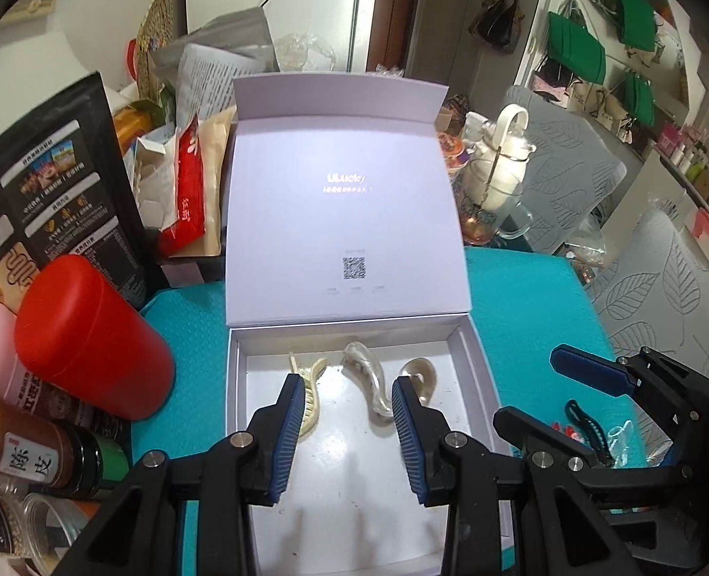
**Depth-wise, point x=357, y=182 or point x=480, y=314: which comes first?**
Point x=357, y=182.

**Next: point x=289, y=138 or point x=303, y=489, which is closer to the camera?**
Point x=303, y=489.

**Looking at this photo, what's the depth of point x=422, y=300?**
0.260 metres.

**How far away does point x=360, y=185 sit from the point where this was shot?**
0.271 metres.

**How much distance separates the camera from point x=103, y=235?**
0.196 metres.

